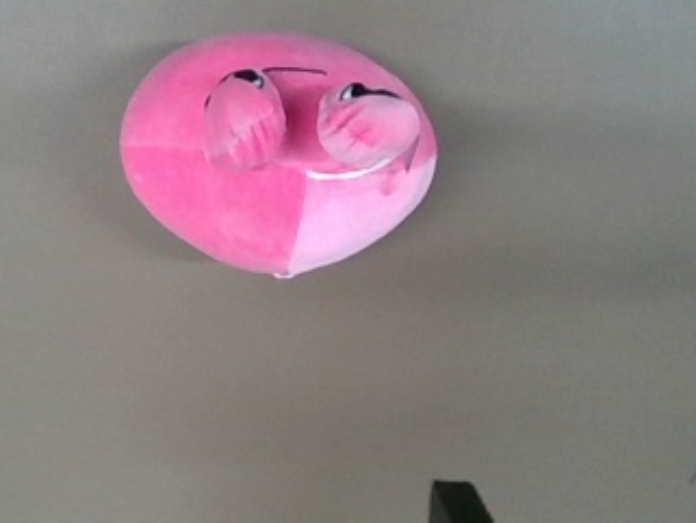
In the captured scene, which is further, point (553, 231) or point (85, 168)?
point (553, 231)

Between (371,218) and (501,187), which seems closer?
(371,218)

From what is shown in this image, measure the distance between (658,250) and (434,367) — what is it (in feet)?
0.60

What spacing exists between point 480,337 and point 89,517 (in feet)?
1.07

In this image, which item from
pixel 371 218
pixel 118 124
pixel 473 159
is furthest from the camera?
pixel 473 159

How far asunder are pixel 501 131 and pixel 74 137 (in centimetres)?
30.1

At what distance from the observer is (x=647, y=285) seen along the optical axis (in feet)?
2.15

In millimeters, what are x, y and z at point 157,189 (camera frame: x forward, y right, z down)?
(489, -114, -42)

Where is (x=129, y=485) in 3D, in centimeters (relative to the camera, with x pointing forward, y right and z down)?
(63.4, -16.7, 17.1)

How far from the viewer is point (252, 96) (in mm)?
395

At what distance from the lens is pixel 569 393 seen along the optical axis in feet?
2.20

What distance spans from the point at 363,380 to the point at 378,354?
0.02m

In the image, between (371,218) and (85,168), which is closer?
(371,218)

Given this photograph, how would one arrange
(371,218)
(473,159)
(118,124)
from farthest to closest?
(473,159) > (118,124) > (371,218)

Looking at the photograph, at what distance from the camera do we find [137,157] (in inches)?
19.14

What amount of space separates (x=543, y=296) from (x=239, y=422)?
9.60 inches

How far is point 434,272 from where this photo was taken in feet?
2.06

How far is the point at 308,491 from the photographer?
2.158ft

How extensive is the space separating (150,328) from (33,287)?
0.09 meters

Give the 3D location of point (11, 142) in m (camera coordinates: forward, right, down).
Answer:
(0.557, -0.234, -0.083)

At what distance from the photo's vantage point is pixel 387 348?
0.64 metres

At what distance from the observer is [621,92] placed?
24.27 inches

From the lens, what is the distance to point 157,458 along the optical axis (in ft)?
2.08
